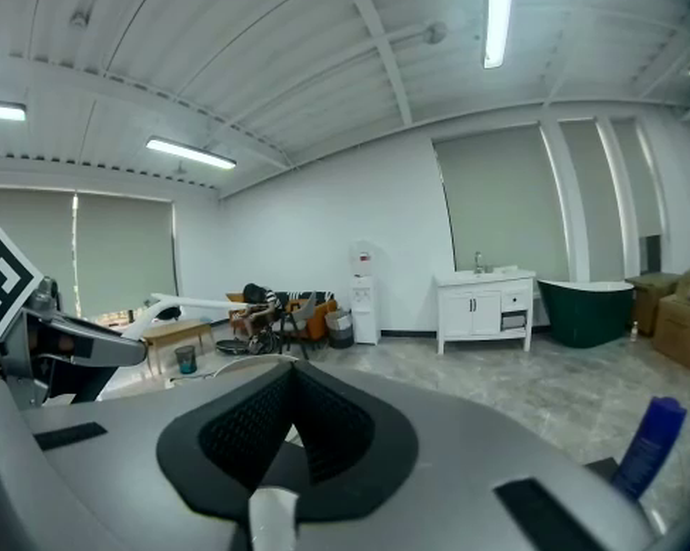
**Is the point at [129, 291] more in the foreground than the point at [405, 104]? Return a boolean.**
false

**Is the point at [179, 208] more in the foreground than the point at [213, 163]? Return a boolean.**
false

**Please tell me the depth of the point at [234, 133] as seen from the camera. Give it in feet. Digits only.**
6

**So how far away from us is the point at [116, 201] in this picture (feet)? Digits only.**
7

